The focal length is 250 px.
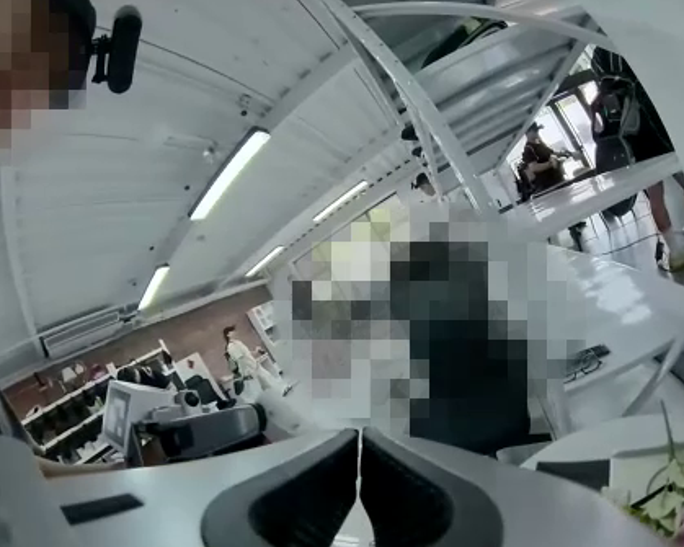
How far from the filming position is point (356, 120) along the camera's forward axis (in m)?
3.01

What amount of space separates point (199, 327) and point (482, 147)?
487.5 centimetres

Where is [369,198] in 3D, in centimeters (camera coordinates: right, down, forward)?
(53.7, -150.8, 486.9)

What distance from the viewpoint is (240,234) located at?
4.16 metres

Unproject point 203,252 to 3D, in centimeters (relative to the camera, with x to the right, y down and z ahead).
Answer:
(-228.5, -39.0, 386.6)

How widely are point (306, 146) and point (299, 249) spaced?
2.08 meters

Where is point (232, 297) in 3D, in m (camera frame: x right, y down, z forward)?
(-2.184, 0.450, 4.737)

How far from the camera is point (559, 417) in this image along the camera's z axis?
0.40 m

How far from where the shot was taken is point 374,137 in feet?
11.90

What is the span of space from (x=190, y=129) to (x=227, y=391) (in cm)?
395.0

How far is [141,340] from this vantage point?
3.59 m

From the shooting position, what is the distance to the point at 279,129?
2501 mm

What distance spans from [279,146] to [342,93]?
2.951 ft

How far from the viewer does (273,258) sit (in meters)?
4.77

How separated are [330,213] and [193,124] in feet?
10.22

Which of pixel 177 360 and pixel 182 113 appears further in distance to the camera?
pixel 177 360

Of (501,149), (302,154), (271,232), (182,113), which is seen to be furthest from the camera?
(271,232)

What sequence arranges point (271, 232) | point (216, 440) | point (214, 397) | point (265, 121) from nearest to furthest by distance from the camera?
point (216, 440), point (265, 121), point (214, 397), point (271, 232)

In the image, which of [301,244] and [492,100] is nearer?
[492,100]

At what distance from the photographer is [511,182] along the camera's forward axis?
14.574 ft

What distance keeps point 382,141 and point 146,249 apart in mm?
3716

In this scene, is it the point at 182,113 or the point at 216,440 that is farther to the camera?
the point at 182,113

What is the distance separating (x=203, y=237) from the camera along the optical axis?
138.97 inches
